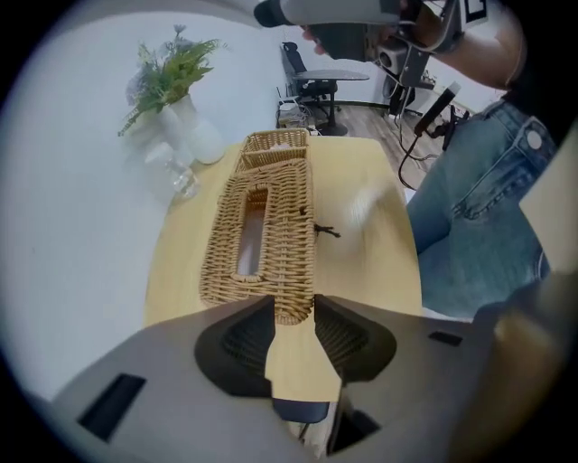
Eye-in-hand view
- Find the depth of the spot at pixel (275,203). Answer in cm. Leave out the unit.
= 15.9
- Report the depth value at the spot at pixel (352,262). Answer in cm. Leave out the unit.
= 21.5
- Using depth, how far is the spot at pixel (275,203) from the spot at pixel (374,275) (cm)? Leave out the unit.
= 19.6
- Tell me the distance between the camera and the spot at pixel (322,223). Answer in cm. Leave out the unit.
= 24.7
